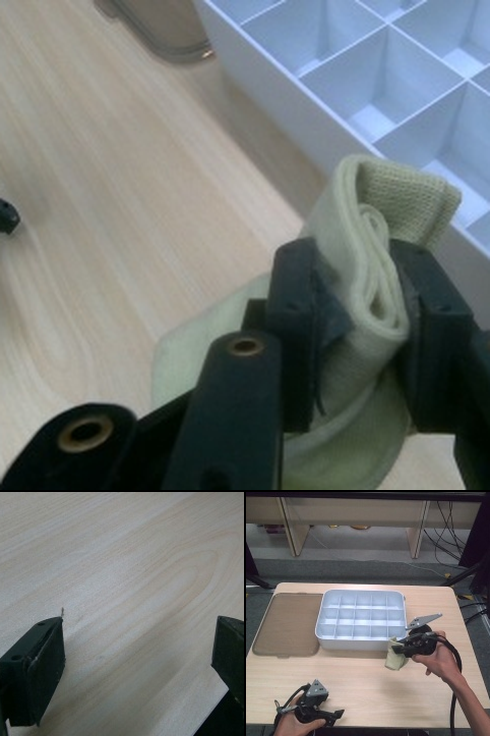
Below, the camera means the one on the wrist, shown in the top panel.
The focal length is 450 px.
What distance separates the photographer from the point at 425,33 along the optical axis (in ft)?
0.89

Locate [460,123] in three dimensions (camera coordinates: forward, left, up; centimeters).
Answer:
(23.8, -12.3, 6.9)

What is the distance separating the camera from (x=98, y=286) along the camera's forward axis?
27.7 cm

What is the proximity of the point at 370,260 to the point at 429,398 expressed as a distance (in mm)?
27

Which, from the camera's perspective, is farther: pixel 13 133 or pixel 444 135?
pixel 13 133

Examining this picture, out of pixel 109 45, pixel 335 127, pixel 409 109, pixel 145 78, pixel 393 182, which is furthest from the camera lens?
pixel 109 45

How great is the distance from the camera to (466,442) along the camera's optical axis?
0.07 m

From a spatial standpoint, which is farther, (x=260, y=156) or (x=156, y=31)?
(x=156, y=31)

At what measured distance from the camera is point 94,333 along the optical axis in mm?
264

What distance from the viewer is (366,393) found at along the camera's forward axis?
0.274 feet

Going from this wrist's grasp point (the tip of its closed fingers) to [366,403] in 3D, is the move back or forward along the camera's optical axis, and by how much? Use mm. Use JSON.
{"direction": "back", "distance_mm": 26}

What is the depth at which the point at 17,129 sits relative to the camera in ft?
1.16

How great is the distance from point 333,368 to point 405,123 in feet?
0.55

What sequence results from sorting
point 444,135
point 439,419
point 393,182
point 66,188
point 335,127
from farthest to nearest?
point 66,188 > point 444,135 > point 335,127 > point 393,182 > point 439,419

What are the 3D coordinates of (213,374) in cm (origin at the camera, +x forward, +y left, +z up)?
(6.3, 0.4, -1.8)

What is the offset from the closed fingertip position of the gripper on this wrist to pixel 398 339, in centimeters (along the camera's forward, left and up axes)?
(-3.5, -0.2, -1.0)

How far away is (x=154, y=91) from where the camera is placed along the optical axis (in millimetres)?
343

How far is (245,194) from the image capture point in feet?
0.93

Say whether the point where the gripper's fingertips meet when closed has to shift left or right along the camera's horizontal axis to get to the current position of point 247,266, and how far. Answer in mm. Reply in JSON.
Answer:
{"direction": "left", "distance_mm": 22}

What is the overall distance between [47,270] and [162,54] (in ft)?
0.61

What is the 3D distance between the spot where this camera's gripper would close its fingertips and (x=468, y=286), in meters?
0.10

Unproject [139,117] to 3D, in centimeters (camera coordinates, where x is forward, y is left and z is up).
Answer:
(33.4, 7.4, 9.2)

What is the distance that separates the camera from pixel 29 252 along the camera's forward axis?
30.0cm

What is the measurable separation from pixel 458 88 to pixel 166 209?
0.18 m

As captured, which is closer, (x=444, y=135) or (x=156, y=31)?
(x=444, y=135)

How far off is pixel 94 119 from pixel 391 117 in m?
0.21

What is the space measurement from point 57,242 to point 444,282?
0.27 metres
